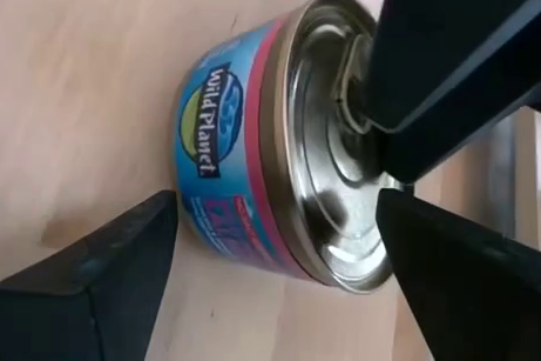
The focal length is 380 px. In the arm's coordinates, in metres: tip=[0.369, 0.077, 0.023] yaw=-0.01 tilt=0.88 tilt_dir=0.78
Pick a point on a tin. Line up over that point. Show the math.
Tin: at (268, 167)
Going straight down, the gripper lands at: (273, 213)
Error right in the image ≈ -0.015 m
Error up in the image ≈ 0.010 m
Image right, in the arm's axes = (cos(yaw), sin(yaw)) = (cos(-0.01), sin(-0.01)) = (1.000, -0.010)
Image up, in the arm's axes = (-sin(yaw), cos(yaw)) = (0.010, 1.000)
Move = error right × image right + error up × image up = -0.015 × (1.000, -0.010) + 0.010 × (0.010, 1.000) = (-0.015, 0.010) m
Target = tip + move = (0.369, 0.077) + (-0.015, 0.010) = (0.354, 0.087) m
Length of the move = √((-0.015)² + 0.010²) = 0.018 m
Lined up to begin with (within 0.02 m)? 0.018 < 0.02, so yes
